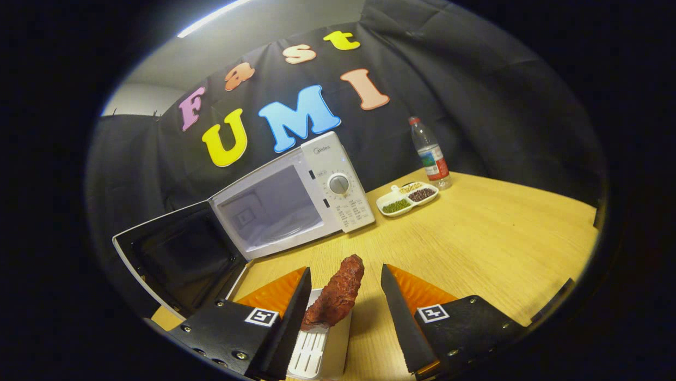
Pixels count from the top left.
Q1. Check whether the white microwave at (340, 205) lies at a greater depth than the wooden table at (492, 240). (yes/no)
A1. Yes.

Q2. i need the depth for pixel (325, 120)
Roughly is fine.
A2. Roughly 790 millimetres.

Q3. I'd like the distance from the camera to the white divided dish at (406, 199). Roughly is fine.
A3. Roughly 421 millimetres.

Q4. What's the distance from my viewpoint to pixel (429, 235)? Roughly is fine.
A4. Roughly 257 millimetres.

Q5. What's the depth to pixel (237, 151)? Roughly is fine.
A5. Roughly 819 millimetres.

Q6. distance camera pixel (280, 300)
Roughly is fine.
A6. Roughly 83 millimetres.

